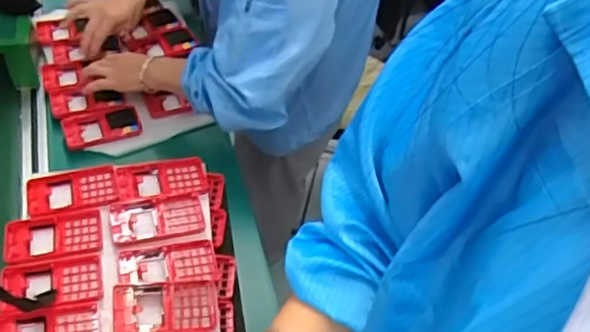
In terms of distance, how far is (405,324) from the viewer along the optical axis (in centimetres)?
39.8

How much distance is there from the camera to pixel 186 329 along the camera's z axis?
0.719m

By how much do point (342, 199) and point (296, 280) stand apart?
7.8 cm

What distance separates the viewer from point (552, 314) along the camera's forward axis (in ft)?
0.870

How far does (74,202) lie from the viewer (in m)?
0.813

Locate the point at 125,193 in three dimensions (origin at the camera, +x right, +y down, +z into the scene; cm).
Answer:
(-23.5, 3.8, 82.3)

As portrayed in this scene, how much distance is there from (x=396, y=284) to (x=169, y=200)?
0.507 metres

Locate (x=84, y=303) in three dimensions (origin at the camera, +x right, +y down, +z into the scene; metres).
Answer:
(-0.259, 0.170, 0.724)

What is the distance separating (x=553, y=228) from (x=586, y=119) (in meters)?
0.049

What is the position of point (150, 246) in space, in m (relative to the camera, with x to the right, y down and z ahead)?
(-0.190, 0.107, 0.783)

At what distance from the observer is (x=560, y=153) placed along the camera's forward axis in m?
0.282

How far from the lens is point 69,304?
0.717 m

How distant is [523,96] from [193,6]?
1129 millimetres

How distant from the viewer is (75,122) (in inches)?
39.04

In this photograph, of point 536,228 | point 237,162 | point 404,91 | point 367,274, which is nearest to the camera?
point 536,228

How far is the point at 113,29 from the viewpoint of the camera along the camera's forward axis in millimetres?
1083

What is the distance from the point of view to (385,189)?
444mm

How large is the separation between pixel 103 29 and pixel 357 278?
767mm

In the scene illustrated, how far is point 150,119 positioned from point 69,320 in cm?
42.5

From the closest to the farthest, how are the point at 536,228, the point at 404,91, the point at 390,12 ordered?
the point at 536,228
the point at 404,91
the point at 390,12

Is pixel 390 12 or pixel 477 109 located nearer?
pixel 477 109

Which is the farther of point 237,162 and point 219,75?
point 237,162
